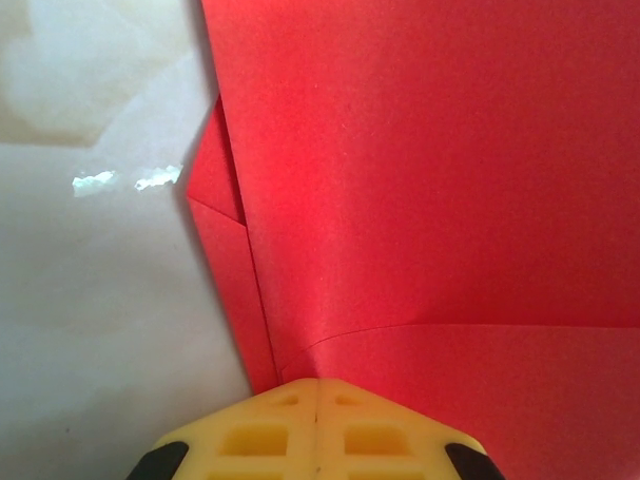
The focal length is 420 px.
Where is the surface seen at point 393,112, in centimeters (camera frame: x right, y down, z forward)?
(1.5, -2.7, 8.7)

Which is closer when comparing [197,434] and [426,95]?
[197,434]

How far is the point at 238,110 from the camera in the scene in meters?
0.074

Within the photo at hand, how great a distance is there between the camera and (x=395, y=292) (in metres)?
0.098

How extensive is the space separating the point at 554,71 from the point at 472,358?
0.219ft

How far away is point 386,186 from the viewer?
91 mm

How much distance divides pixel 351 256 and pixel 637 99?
7.1cm

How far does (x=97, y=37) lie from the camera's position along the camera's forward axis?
0.058 metres

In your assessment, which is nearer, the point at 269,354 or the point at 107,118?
the point at 107,118

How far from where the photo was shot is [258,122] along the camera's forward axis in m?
0.076

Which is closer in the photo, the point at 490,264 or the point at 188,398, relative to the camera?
the point at 188,398

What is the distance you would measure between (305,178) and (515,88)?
5.0cm

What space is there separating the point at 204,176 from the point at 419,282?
5.5 centimetres

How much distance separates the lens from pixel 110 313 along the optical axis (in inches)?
2.52

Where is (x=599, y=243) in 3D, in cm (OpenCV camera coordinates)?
(6.5, 0.1, 9.6)

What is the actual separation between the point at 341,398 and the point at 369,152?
50mm

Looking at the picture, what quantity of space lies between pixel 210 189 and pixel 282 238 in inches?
0.70

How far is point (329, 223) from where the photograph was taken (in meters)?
0.089

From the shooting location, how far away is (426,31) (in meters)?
0.083

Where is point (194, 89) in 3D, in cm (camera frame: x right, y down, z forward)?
(-2.1, -2.5, 6.8)

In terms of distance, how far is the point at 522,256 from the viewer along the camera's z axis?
0.315 feet
